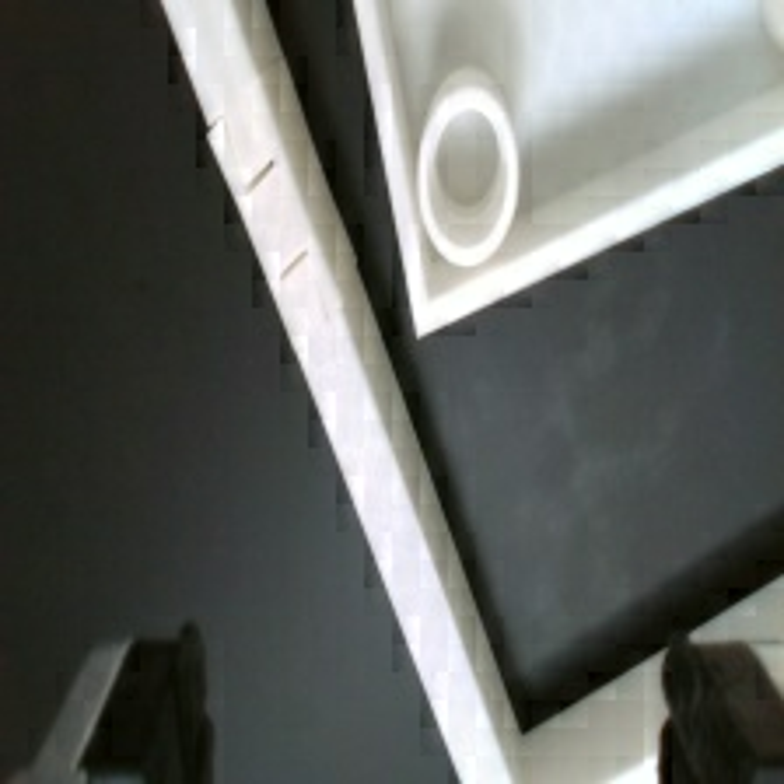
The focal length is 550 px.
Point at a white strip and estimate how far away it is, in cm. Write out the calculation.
Pixel: (351, 404)
Edge pixels: (316, 399), (392, 372)
Size in the image = √((392 − 316)² + (399 − 372)²) = 81 px
Physical size ≈ 3.2 cm
Distance = focal length × physical size ÷ size in the image = 550 × 3.2 ÷ 81 = 21.7 cm
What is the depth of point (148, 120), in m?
0.214
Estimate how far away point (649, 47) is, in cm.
18.6
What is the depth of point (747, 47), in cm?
18.2
